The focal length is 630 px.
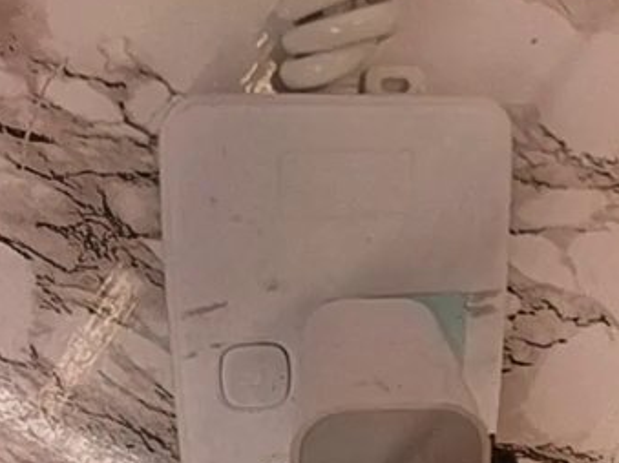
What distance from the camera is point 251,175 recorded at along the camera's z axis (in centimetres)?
13.0

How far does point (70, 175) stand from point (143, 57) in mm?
35

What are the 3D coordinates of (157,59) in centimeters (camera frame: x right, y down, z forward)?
(-3.8, -4.3, 15.1)

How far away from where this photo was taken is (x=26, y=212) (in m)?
0.15

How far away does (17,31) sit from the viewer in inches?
5.70

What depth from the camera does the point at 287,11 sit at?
132 mm

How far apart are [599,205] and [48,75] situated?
6.28 inches

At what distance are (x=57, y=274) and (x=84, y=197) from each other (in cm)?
2.2

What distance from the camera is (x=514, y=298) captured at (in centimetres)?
17.7

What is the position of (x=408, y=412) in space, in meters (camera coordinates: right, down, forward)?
(0.012, 0.024, 0.079)

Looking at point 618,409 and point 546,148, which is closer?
point 546,148

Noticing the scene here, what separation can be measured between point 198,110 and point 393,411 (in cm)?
7.5

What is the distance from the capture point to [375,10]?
0.13 meters

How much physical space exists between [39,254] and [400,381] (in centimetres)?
10.8

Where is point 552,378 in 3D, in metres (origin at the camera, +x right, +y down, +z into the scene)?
(0.075, 0.047, 0.184)

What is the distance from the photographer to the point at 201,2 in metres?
0.15

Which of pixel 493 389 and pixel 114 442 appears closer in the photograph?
pixel 493 389

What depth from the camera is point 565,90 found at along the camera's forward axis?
0.17 meters

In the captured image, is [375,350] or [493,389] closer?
[375,350]

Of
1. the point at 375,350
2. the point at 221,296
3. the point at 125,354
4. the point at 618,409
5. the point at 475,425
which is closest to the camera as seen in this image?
the point at 475,425

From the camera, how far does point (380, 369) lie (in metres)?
0.09

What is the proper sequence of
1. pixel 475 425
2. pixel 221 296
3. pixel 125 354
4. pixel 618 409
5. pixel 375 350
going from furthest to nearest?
1. pixel 618 409
2. pixel 125 354
3. pixel 221 296
4. pixel 375 350
5. pixel 475 425

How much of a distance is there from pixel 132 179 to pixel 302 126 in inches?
2.03
